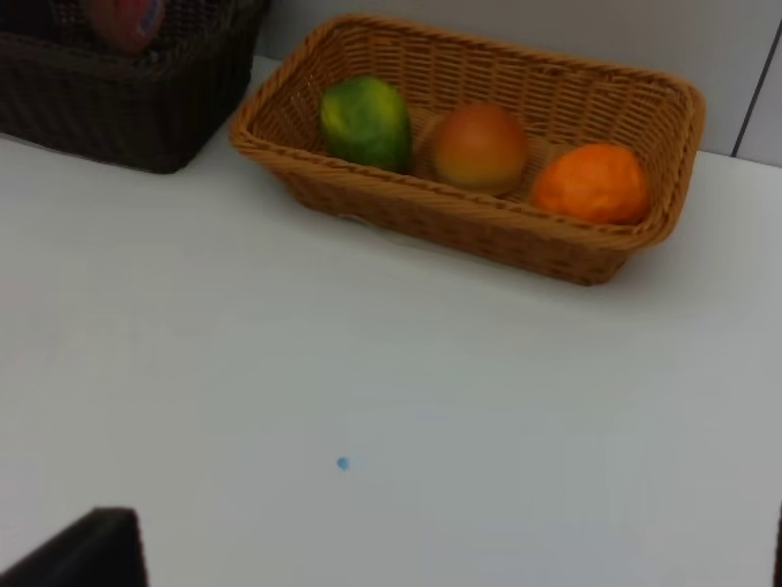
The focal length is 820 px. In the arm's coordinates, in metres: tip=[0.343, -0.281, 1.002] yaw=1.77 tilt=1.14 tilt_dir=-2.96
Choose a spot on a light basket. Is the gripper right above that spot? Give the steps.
Light basket: pixel (462, 209)
Going straight down, the gripper lands: below the picture
Error right in the picture ≈ 0.031 m
Error up in the picture ≈ 0.323 m
Picture right, in the arm's axes = (cos(yaw), sin(yaw)) = (cos(1.77), sin(1.77)) = (-0.198, 0.980)
Picture up, in the arm's axes = (-sin(yaw), cos(yaw)) = (-0.980, -0.198)
Move = error right × picture right + error up × picture up = 0.031 × (-0.198, 0.980) + 0.323 × (-0.980, -0.198) = (-0.323, -0.034) m
New position = tip + move = (0.343, -0.281) + (-0.323, -0.034) = (0.020, -0.315) m
Distance to move = √((-0.323)² + (-0.034)²) = 0.325 m
Lined up (within 0.02 m)? 0.325 ≥ 0.02, so no
